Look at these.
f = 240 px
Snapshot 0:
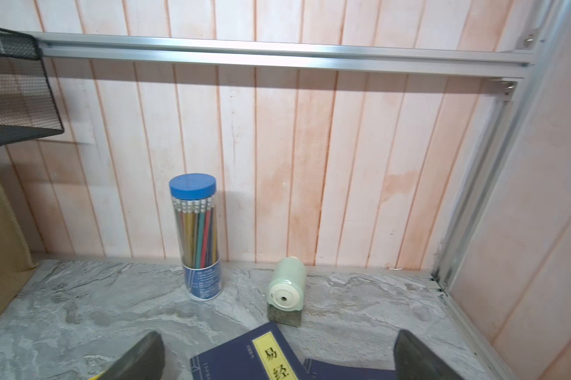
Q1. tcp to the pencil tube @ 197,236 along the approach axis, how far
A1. Approximately 0.252 m

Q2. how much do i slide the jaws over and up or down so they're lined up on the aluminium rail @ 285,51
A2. Right by 0.003 m, then up by 0.125 m

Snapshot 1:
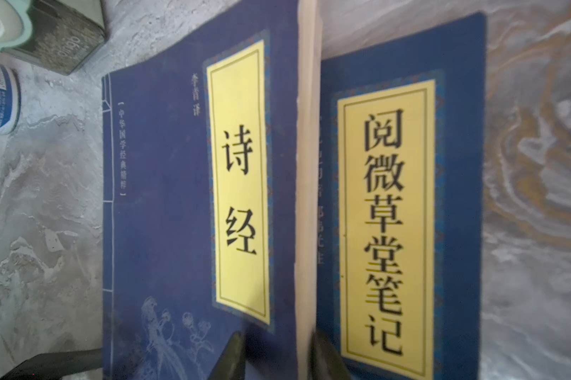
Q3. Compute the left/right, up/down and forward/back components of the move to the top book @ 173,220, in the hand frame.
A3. Left by 0.055 m, then up by 0.030 m, then forward by 0.042 m

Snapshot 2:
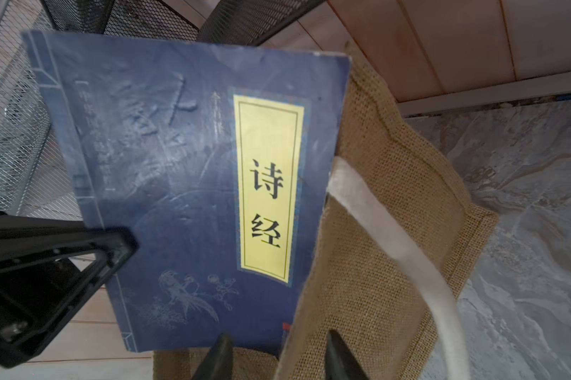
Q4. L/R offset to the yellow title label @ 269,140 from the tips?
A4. Left by 0.006 m

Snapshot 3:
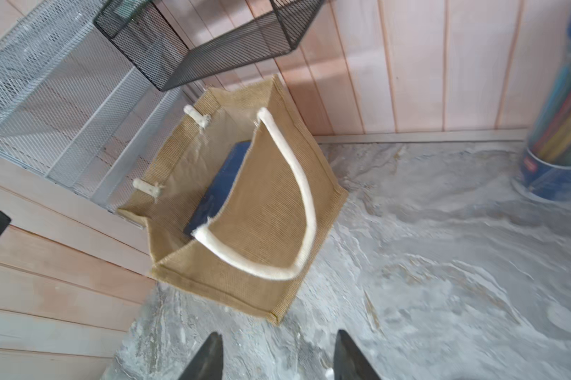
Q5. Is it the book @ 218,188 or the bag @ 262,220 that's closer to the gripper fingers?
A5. The bag

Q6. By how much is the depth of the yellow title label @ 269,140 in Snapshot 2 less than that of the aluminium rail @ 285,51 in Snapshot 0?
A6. 0.246 m

